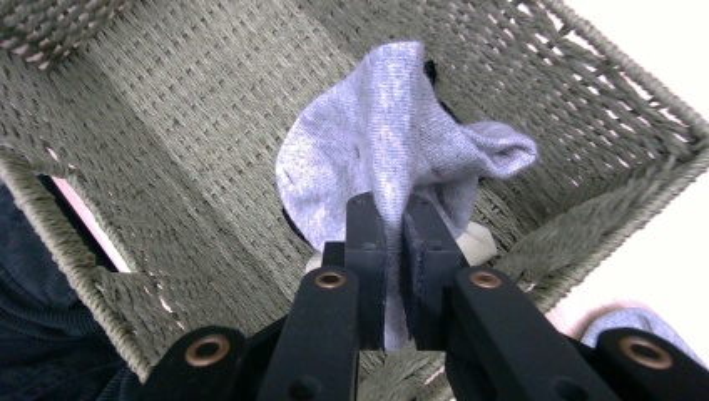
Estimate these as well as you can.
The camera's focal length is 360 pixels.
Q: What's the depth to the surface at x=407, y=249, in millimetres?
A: approx. 90 mm
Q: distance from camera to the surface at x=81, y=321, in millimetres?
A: approx. 304 mm
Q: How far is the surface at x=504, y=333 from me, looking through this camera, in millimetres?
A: approx. 57 mm
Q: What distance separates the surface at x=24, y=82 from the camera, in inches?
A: approx. 10.7 in
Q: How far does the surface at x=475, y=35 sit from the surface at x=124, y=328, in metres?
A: approx. 0.252 m
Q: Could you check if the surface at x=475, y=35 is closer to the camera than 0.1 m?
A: no
